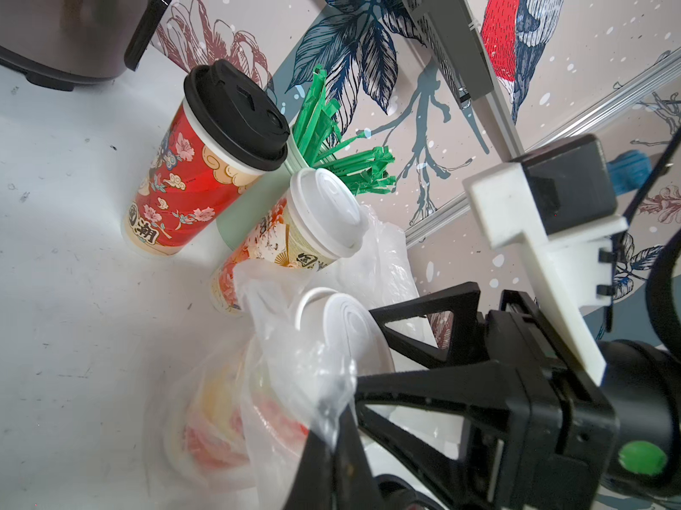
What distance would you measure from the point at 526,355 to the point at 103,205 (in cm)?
35.9

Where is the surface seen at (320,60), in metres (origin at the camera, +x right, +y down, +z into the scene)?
(-0.041, -0.370, 0.575)

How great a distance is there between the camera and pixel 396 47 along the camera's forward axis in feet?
1.930

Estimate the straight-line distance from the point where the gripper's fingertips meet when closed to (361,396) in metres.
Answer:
0.043

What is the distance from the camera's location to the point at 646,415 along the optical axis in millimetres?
124

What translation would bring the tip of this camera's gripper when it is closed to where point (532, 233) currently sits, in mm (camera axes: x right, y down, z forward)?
(79, -57, 20)

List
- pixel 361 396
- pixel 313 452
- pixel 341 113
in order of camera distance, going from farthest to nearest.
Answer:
pixel 341 113
pixel 361 396
pixel 313 452

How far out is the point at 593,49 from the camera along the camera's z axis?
66.5 centimetres

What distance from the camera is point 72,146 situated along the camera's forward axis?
0.277m

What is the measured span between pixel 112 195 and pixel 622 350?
0.412 metres

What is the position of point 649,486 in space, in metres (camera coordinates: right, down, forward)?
(0.127, 0.090, 0.125)

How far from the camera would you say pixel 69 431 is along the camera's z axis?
18.9 centimetres

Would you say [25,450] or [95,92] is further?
[95,92]

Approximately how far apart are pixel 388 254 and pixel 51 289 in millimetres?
579

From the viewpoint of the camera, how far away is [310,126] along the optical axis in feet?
1.014

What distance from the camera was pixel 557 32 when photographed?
62.5 cm

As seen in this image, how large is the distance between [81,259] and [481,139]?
880mm

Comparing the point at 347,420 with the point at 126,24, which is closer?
the point at 347,420

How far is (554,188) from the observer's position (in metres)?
0.113

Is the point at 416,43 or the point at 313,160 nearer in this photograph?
the point at 313,160

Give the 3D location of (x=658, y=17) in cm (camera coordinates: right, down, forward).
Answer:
(68.6, -48.1, 63.7)

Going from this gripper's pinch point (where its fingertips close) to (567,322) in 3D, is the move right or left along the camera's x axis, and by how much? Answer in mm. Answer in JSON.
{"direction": "right", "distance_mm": 102}

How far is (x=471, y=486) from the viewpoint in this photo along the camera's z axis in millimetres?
121

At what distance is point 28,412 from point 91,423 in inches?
1.41

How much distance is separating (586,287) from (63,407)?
320mm

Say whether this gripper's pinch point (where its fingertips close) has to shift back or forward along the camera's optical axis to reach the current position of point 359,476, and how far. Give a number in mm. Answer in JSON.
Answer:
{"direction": "back", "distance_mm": 31}

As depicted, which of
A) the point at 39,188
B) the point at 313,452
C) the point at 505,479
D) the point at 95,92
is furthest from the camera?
the point at 95,92
